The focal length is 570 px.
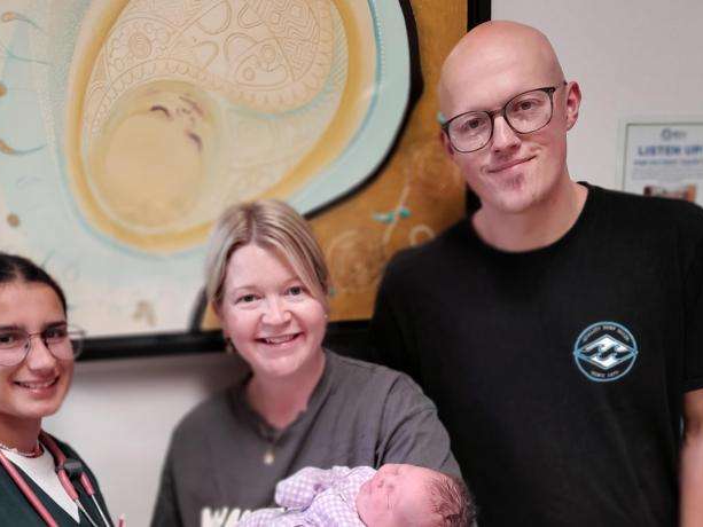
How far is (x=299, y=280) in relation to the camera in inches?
38.9

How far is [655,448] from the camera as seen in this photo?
1.04 m

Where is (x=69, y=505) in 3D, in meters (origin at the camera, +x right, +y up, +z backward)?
(-0.45, -0.39, -0.90)

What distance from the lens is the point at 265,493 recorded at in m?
1.01

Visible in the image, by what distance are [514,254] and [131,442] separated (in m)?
0.84

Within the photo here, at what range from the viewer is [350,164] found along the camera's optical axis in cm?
113

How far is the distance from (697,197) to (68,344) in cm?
125

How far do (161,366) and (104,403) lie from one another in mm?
131

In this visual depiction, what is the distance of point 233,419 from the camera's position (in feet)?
3.61

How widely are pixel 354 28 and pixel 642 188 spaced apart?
659 mm

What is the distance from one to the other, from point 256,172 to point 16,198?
1.45 feet

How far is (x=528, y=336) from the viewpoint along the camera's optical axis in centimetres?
103

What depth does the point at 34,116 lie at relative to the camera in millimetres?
982

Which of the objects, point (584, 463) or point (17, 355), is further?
point (584, 463)

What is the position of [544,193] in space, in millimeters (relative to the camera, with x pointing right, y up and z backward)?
(312, 115, -945)

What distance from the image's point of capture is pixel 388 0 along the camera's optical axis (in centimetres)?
101

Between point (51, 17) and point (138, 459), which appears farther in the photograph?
point (138, 459)

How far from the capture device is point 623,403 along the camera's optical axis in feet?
3.33

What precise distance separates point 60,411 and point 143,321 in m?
0.24

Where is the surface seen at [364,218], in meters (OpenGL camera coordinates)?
(0.03, 0.09, -1.17)

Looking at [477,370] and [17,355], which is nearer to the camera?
[17,355]
